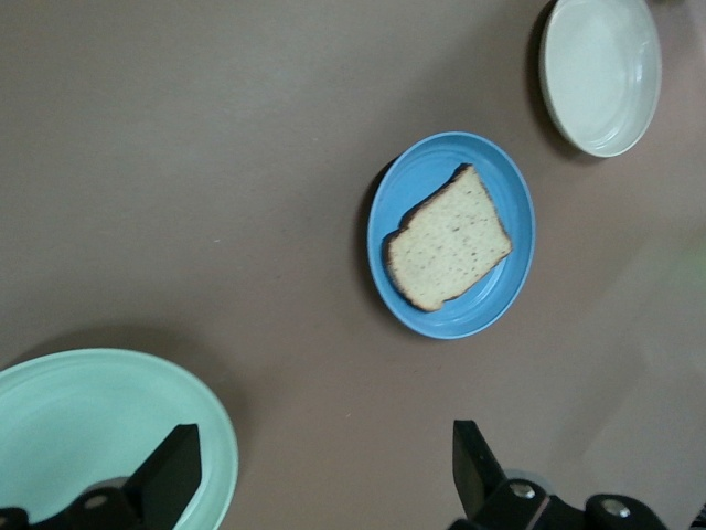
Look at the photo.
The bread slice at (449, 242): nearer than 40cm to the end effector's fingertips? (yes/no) Yes.
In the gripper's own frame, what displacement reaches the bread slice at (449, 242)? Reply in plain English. The fingertips will meet the bread slice at (449, 242) after a gripper-frame move of 10.1cm to the right, 6.6cm up and 26.0cm forward.
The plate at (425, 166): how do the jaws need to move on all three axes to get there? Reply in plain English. That's 7.6cm to the right, 13.9cm up and 26.0cm forward.
